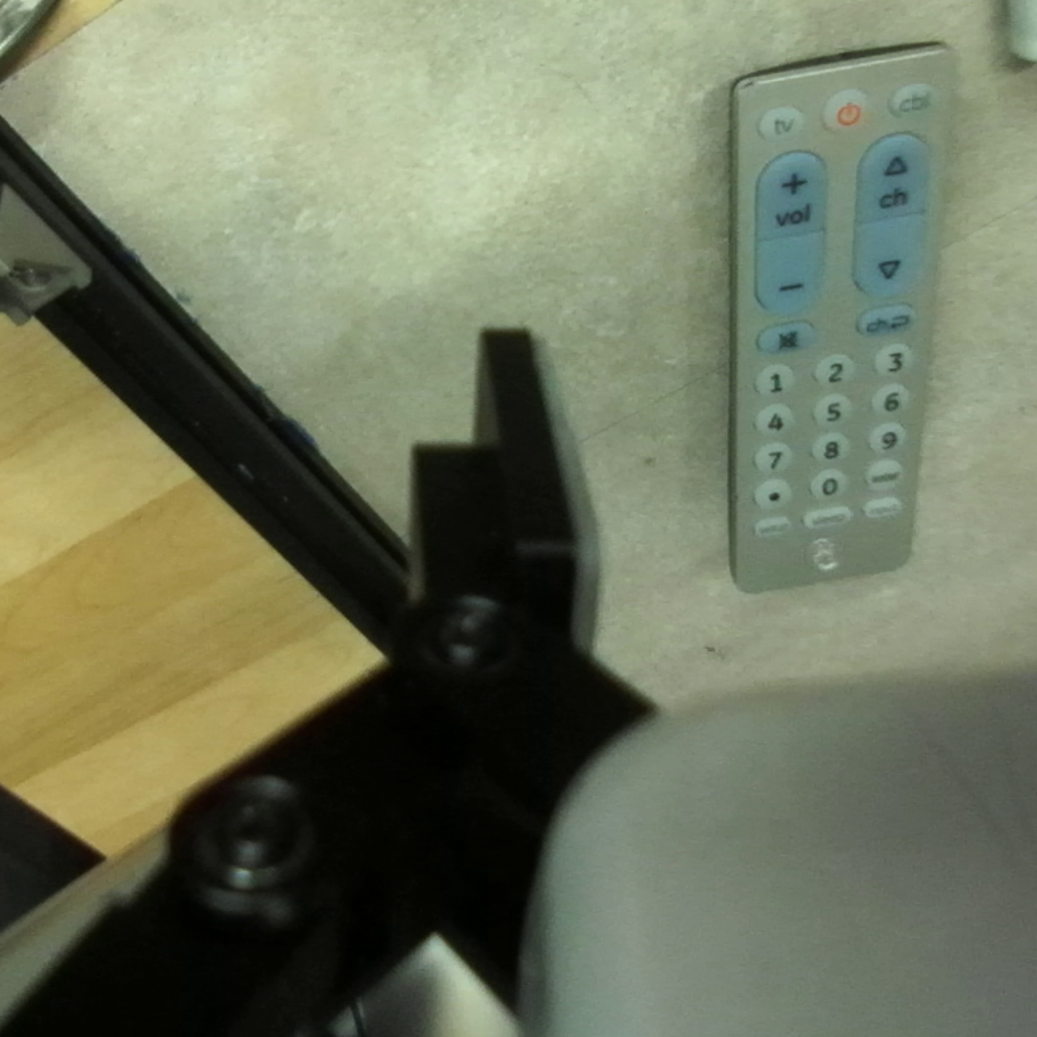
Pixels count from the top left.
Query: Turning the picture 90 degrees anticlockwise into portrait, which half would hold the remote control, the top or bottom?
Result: Top
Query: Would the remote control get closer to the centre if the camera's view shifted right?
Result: Yes
